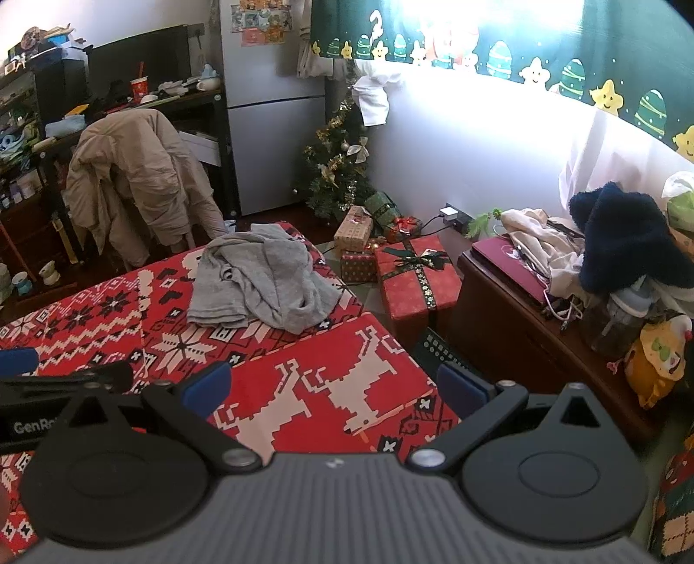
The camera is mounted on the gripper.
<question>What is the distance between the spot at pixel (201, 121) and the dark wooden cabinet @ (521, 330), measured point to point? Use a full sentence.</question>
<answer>The direct distance between the spot at pixel (201, 121) and the dark wooden cabinet @ (521, 330) works out to 1.523 m.</answer>
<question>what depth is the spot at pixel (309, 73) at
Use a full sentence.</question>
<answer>Looking through the camera, the spot at pixel (309, 73) is about 1.142 m away.</answer>
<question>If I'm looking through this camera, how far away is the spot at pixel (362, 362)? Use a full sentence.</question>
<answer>The spot at pixel (362, 362) sits 0.378 m from the camera.</answer>
